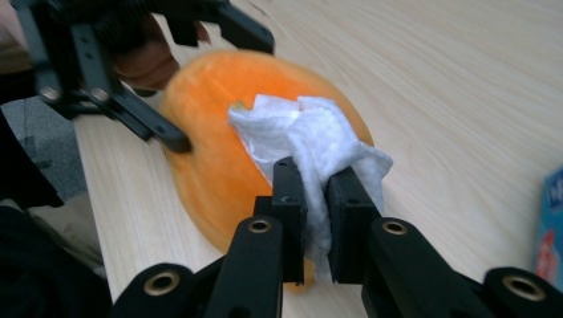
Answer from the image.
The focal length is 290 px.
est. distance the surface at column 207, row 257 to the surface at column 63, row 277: 14.0 centimetres
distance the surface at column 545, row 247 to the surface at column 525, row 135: 11.2 centimetres
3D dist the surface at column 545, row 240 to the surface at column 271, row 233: 18.7 centimetres
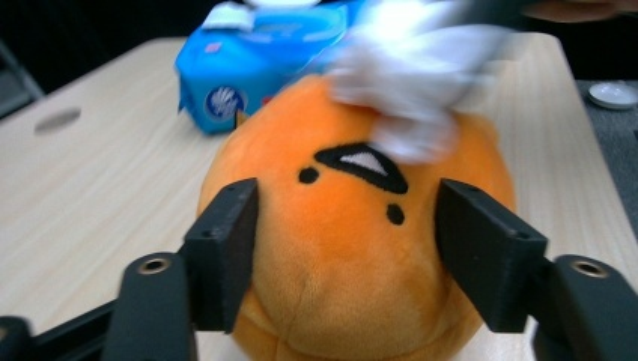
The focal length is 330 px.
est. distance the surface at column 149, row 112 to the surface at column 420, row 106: 34.2 centimetres
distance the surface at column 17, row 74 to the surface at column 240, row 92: 194.9 centimetres
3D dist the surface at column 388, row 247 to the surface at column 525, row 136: 21.3 centimetres
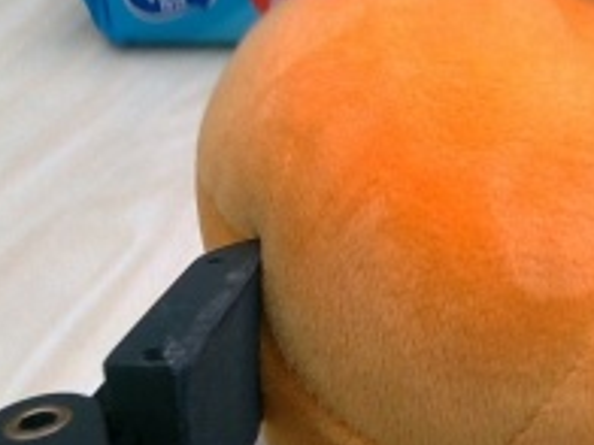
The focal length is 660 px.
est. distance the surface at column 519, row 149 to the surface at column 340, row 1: 3.5 centimetres
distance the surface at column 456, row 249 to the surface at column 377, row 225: 1.0 centimetres
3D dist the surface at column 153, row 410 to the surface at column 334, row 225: 2.9 centimetres
